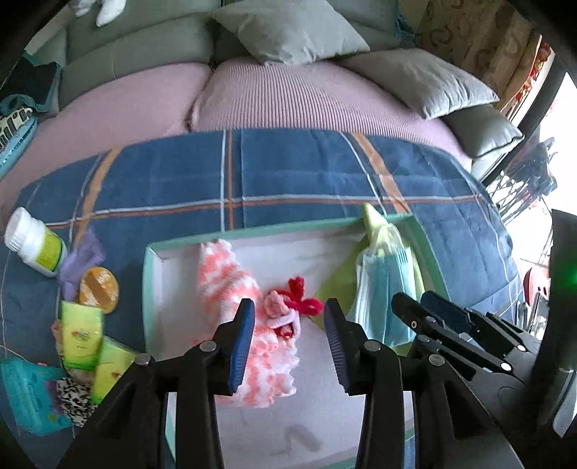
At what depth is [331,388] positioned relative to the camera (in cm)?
17.0

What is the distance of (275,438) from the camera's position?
0.14 m

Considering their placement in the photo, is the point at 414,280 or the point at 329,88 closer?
the point at 414,280

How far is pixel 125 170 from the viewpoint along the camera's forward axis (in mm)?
247

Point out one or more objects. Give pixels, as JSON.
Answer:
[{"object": "shallow tray", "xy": [425, 235]}]

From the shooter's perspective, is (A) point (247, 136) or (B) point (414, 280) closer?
(B) point (414, 280)

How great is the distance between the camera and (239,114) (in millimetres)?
352

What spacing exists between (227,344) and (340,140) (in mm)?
350

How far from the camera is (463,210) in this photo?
288 mm

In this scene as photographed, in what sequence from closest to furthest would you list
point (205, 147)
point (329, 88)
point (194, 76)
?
point (205, 147), point (329, 88), point (194, 76)

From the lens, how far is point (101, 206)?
0.709ft

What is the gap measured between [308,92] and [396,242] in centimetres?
39.1

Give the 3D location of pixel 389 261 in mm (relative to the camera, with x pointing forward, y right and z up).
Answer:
(187, 93, -12)

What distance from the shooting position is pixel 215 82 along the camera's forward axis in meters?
0.45

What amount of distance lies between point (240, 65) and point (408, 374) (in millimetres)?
752

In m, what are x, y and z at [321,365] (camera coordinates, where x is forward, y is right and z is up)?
(0.178, 0.031, -0.106)

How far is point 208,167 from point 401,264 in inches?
9.97

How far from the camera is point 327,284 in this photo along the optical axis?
213 millimetres
